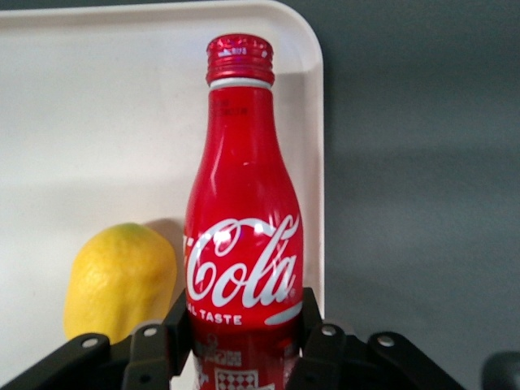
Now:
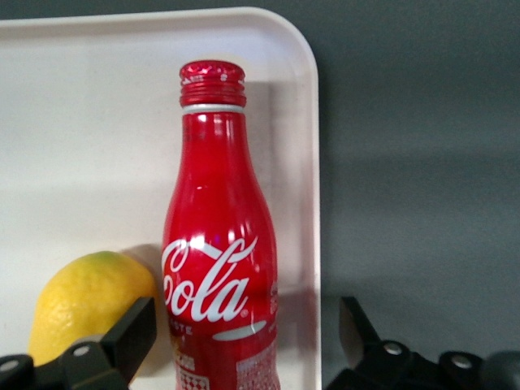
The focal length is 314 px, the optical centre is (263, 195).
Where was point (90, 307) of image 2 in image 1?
[120, 270]
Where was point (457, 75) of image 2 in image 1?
[450, 63]
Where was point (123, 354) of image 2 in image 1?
on the gripper
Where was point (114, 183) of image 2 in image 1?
[135, 162]
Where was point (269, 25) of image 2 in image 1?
[278, 16]
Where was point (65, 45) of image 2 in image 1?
[88, 33]
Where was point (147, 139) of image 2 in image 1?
[165, 121]
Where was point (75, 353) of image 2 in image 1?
on the gripper
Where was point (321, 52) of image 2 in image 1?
[326, 41]
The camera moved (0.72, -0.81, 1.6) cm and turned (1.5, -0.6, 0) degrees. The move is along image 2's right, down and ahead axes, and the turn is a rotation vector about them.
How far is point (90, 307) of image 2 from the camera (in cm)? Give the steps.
In image 1: (120, 270)
Lens distortion: small
With the camera's turn undone = (120, 270) rotated by (-1.5, 0.6, 0) degrees = (123, 278)
Shift in x = 123 - 90 = 33 px
Pixels from centre = 123 - 263 = -140 px
Depth = (focal length × move right - pixels from centre × move ahead) / shift = (314 × 0.72 - (-140) × 1.6) / 33 = (226.08 - (-224)) / 33 = 450.08 / 33 = 13.6 cm
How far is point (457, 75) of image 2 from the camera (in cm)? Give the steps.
In image 1: (450, 63)
Lens distortion: small
With the camera's turn undone = (450, 63) rotated by (-1.5, 0.6, 0) degrees = (452, 72)
Shift in x = 452 - 457 = -5 px, too small to triangulate
Depth ≈ 16.2 cm
